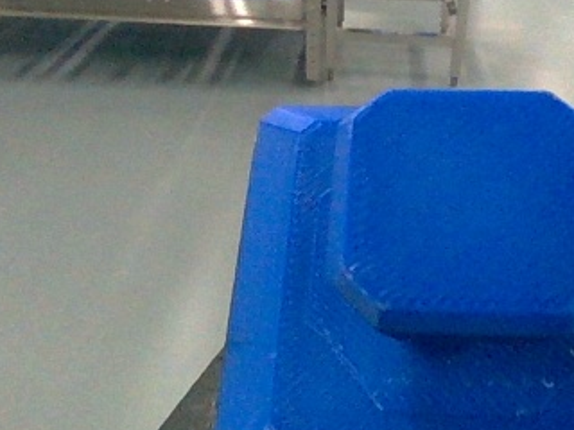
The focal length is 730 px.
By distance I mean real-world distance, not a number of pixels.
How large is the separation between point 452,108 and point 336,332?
2.5 centimetres

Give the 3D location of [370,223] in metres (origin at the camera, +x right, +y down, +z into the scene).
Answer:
(0.007, 0.001, 0.063)

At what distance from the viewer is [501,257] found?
0.196ft

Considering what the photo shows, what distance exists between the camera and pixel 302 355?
0.221 feet

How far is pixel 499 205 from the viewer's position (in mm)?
63

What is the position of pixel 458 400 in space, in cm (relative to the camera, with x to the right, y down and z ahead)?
(1.5, 1.7, 6.4)

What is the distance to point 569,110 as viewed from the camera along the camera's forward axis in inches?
2.82

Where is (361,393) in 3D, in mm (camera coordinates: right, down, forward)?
(7, 16, 65)

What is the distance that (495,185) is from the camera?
0.064 metres

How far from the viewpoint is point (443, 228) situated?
0.204ft

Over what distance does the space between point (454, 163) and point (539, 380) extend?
0.021 meters

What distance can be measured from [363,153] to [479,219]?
1.2 centimetres

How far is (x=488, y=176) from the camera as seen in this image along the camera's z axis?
2.56 inches

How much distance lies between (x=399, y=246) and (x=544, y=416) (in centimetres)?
2.0

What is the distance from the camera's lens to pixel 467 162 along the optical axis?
0.066 metres

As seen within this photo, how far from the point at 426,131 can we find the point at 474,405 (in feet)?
0.085

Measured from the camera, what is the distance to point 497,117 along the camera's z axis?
0.070 metres

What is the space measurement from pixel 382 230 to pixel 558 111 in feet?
0.079
